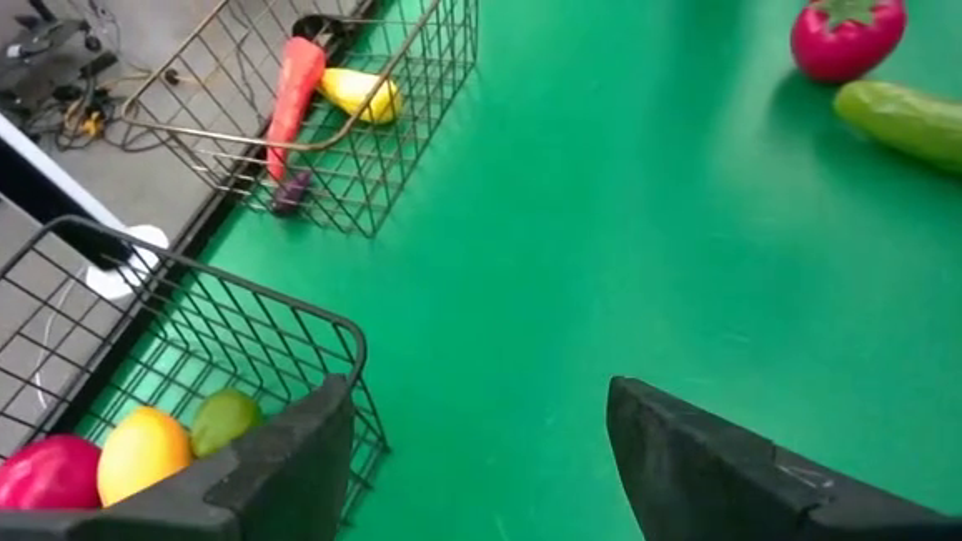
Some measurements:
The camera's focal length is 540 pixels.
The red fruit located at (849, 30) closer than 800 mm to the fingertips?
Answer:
Yes
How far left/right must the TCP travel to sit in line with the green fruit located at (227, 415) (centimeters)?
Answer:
14.5 cm to the left
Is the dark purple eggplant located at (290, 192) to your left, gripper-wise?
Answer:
Yes
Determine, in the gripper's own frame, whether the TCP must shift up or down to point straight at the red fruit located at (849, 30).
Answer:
Up
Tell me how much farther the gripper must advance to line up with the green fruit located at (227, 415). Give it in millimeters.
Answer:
~206 mm
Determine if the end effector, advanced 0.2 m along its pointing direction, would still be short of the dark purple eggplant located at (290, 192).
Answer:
Yes
